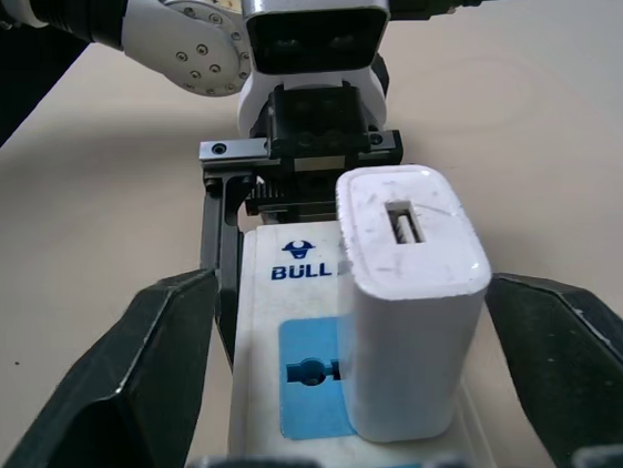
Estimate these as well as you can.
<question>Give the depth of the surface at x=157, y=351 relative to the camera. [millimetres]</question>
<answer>66</answer>
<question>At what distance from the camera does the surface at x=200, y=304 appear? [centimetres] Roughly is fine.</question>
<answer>9</answer>
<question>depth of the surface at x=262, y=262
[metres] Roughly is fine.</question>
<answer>0.14</answer>
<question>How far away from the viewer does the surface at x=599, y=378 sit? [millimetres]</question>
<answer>65</answer>
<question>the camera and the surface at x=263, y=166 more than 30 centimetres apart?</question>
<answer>no</answer>
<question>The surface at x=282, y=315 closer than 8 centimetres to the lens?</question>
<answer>no</answer>
